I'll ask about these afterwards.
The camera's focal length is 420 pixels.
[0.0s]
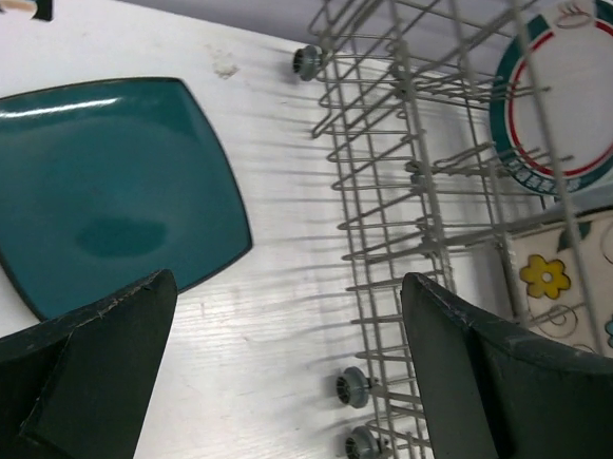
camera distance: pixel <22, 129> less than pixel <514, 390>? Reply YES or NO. NO.
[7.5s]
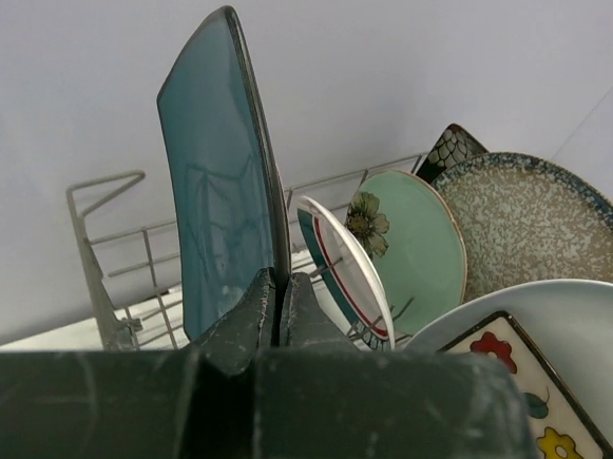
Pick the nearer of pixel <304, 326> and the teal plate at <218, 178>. Pixel <304, 326> is closest.
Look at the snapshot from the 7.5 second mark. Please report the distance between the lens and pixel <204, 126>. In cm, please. It's 19.6 centimetres away.
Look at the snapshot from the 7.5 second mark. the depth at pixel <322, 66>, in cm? 38.8 centimetres from the camera.
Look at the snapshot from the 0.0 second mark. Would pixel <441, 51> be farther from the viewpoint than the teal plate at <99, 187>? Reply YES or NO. YES.
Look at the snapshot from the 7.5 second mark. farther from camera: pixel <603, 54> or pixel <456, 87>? Pixel <603, 54> lies farther out.
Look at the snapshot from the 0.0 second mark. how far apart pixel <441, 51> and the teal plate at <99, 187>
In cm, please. They're about 43.1 centimetres apart.
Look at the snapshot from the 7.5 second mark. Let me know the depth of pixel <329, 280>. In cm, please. It's roughly 55.0 centimetres from the lens.
